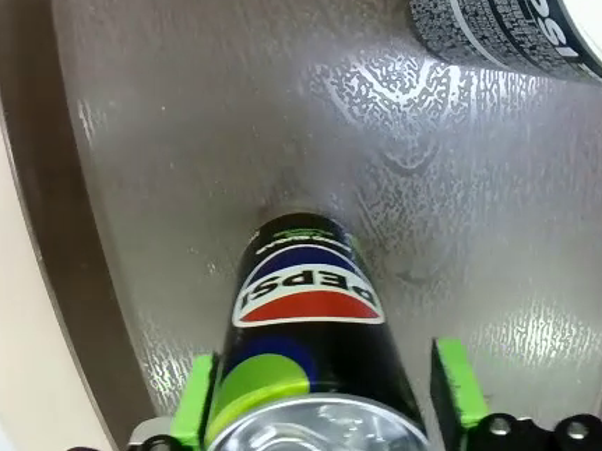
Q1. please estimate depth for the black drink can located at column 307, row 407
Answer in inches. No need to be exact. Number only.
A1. 4

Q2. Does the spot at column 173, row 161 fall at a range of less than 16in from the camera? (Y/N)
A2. Y

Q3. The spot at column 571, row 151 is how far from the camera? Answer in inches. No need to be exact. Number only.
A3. 8

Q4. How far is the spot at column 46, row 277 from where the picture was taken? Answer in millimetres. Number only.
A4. 183

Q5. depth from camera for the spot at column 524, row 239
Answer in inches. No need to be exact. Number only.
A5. 8

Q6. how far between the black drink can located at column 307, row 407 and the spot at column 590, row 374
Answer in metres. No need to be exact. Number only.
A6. 0.22

